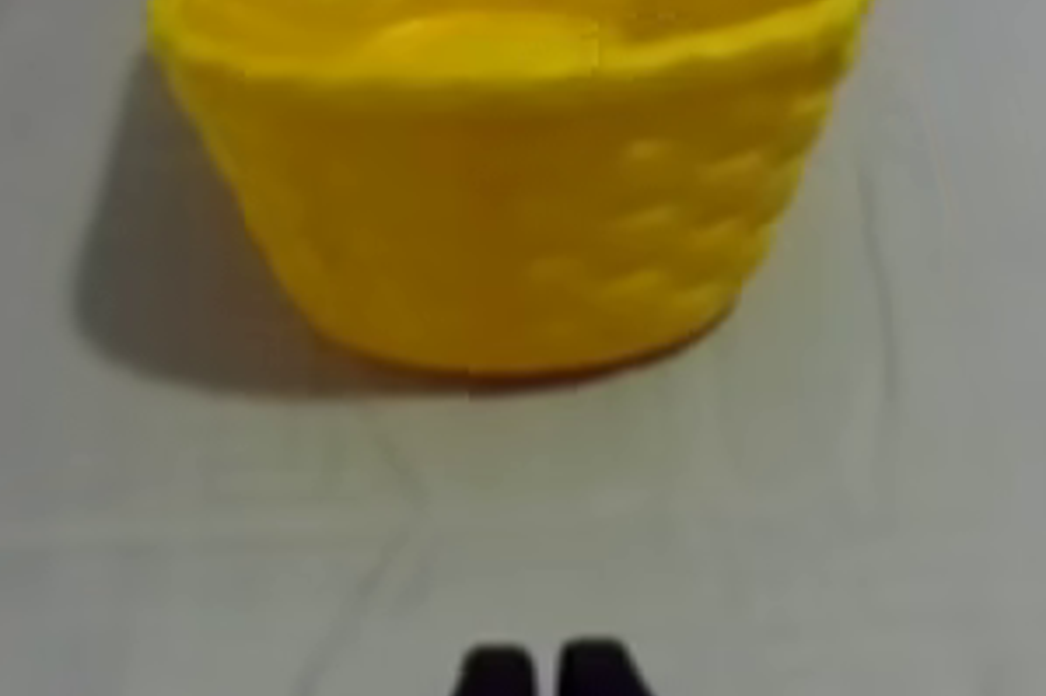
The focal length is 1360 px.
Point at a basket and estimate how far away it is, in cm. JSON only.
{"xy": [505, 131], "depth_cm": 31.8}
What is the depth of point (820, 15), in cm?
32.3
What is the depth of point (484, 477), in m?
0.378
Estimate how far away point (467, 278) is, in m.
0.360
